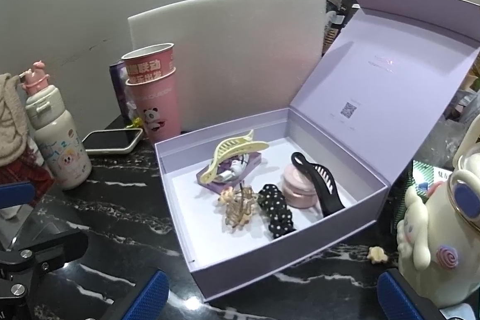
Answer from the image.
1. How long do you think the pink round case is (cm)? Use a full sentence.
The span of the pink round case along its longest direction is 5.9 cm.
2. Tell me which of the phone and the amber clip sits nearer to the lens. Use a full sentence.
Depth-wise, of the phone and the amber clip, the nearer is the amber clip.
3. Do you think the white cartoon bottle or the pink round case is closer to the camera? Use a full sentence.
Between the white cartoon bottle and the pink round case, the one more in the foreground is the white cartoon bottle.
4. The open lilac gift box is how far from the camera (cm)? Use a full sentence.
By my estimate, the open lilac gift box is 22.8 cm from the camera.
5. I want to know how far the black dotted scrunchie is from the camera. Measure in cm. Use a full sentence.
Looking through the camera, the black dotted scrunchie is about 27.9 cm away.
6. Planning a pinch grasp on the amber clip: how wide is it (cm)? Tell me briefly.
Edge to edge, the amber clip spans 3.9 cm.
